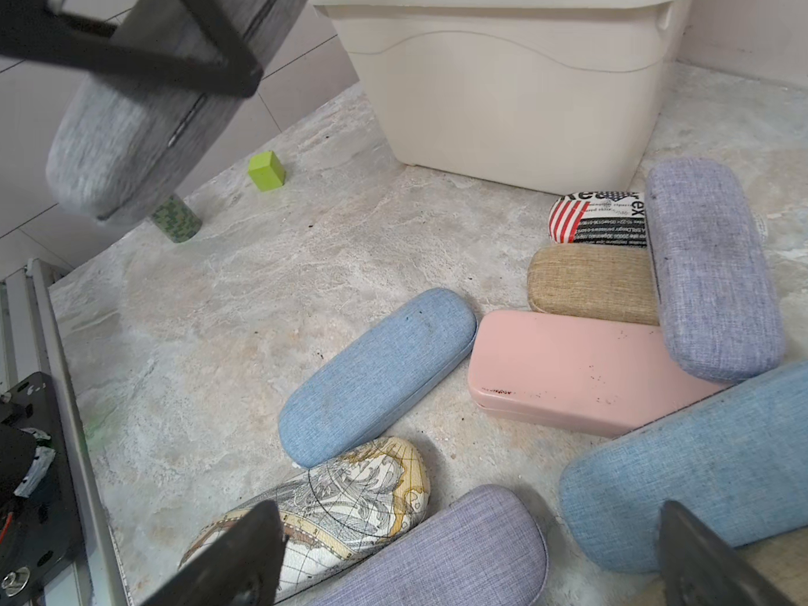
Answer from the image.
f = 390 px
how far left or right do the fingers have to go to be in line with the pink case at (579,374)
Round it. right by 7 cm
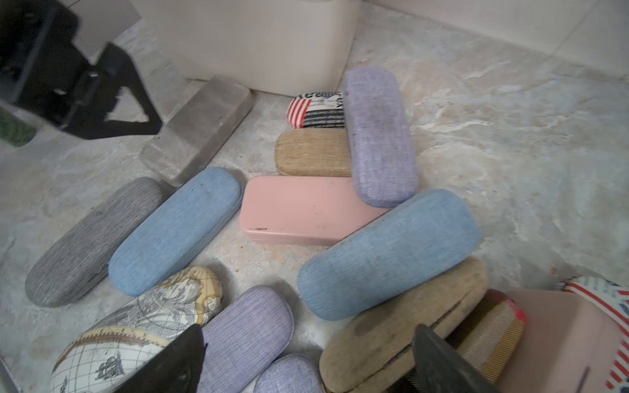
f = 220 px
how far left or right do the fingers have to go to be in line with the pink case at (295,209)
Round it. left by 1 cm
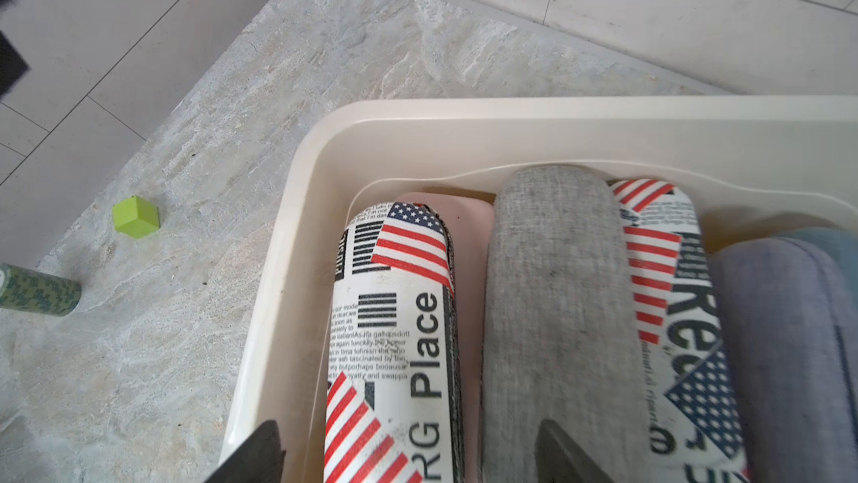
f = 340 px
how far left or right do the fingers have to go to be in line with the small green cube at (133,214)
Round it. left by 31 cm
